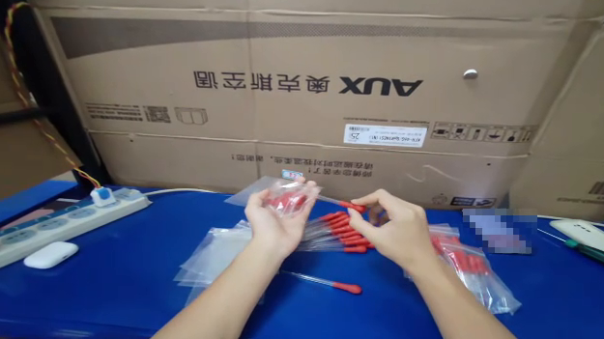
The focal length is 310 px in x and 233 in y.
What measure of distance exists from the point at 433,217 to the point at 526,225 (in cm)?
17.7

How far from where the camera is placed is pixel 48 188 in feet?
2.147

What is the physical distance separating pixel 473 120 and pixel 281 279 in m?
0.474

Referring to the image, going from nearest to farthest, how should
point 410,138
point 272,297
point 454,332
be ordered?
point 454,332 < point 272,297 < point 410,138

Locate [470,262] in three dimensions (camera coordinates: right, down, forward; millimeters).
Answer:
(258, 189, 448)

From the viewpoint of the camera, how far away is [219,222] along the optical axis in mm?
689

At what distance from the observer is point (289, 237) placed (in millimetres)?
415

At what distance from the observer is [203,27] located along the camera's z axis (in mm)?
513

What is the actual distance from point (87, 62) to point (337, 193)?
563 millimetres

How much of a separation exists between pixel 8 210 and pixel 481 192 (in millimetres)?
918

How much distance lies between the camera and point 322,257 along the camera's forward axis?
494mm

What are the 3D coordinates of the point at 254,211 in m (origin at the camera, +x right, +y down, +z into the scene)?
(-0.065, 0.078, 0.430)

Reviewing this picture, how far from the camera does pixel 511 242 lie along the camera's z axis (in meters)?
0.536

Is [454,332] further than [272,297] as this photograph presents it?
No

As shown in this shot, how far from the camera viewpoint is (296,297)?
425 millimetres

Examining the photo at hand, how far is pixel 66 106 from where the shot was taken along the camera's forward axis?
2.073 ft

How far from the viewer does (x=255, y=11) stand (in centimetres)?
48.5

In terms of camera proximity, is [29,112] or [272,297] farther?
[29,112]

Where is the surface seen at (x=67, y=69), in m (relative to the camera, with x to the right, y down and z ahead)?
(-0.422, -0.236, 0.594)

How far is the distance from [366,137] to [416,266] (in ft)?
1.051

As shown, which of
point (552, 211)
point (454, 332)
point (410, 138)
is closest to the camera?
point (454, 332)

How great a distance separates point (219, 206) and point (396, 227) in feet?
1.533
